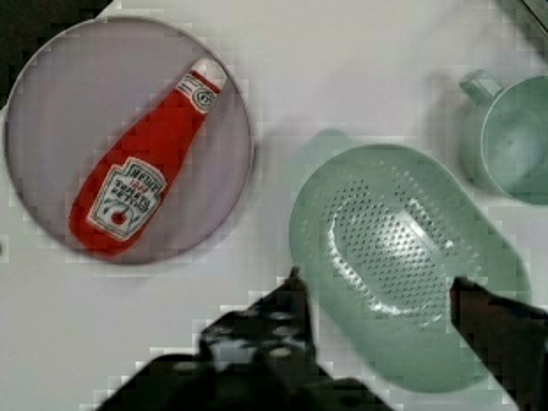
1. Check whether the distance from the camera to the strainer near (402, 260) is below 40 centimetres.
No
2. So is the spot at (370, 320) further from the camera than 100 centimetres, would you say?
No
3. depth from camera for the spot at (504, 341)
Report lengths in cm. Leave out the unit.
14.9
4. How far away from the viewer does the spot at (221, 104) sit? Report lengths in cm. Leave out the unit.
54.7
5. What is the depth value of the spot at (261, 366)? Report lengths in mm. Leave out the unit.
106
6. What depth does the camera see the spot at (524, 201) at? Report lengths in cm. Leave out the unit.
54.5
